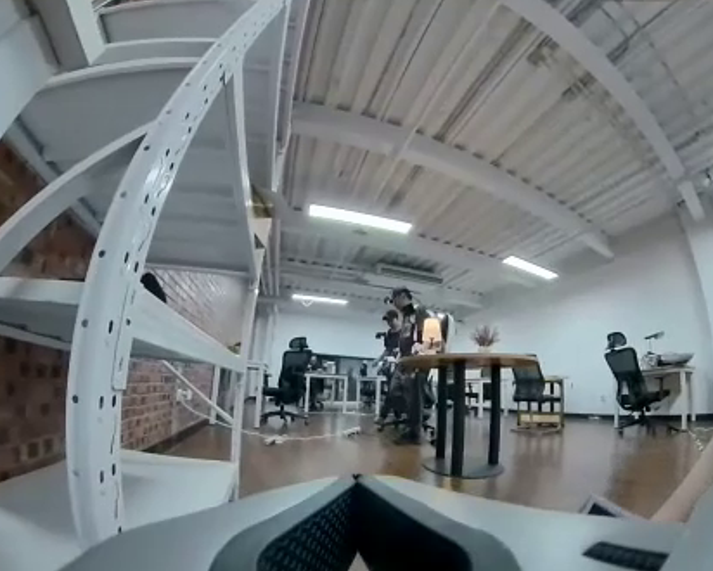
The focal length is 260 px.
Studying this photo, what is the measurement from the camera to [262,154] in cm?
101.8

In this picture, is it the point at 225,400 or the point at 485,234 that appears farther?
the point at 485,234

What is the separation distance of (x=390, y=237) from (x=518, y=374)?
8.979 feet

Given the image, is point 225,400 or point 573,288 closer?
point 225,400

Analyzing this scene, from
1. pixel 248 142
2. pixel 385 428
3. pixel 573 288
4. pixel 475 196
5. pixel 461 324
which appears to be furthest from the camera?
pixel 461 324

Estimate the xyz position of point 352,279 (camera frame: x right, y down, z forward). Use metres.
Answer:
(-0.085, -0.124, 5.188)

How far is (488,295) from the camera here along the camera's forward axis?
5573 millimetres

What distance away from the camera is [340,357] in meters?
4.75

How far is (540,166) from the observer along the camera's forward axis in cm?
268.7

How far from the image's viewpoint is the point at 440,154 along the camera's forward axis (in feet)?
8.38

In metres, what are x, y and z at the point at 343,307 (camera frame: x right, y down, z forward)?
(-0.253, 0.414, 5.068)

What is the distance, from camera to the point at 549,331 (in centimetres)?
421.9

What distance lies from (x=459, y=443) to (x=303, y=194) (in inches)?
134.00

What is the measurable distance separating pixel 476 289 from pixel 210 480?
5593 millimetres

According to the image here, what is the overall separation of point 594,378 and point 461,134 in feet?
13.96

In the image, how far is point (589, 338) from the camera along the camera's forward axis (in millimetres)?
3543

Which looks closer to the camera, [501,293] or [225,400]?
[225,400]

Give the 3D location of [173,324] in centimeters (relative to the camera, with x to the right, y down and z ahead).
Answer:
(-23.6, 4.2, 29.7)

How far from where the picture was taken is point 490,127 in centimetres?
236.2

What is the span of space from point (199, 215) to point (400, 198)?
10.342ft

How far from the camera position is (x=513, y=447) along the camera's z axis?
189.2 cm

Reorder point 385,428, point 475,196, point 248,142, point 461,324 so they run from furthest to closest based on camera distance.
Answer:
point 461,324 → point 475,196 → point 385,428 → point 248,142

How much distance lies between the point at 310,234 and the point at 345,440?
9.524 feet
